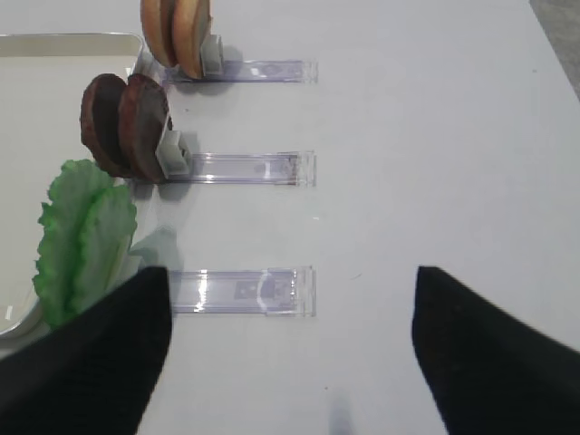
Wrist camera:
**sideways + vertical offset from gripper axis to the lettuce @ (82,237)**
11.9 cm left and 4.4 cm down.

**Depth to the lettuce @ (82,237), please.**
Approximately 25.6 cm.

